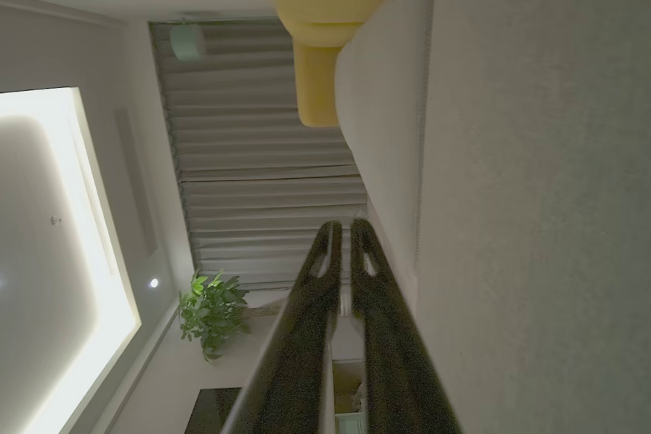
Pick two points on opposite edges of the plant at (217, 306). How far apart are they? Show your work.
Physical size ≈ 74.3 cm
Edges: (181, 337), (239, 288)
Size in pixels = sqrt((239 - 181)^2 + (337 - 288)^2) = 76 px
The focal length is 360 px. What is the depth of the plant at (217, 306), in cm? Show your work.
Distance = focal length * physical size / size in pixels = 360 * 74.3 / 76 = 351.9 cm
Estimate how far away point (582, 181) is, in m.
0.15
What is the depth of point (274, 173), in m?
3.98
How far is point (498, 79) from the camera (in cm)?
21.4
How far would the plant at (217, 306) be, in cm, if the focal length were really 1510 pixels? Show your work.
Distance = focal length * physical size / size in pixels = 1510 * 74.3 / 76 = 1476.2 cm
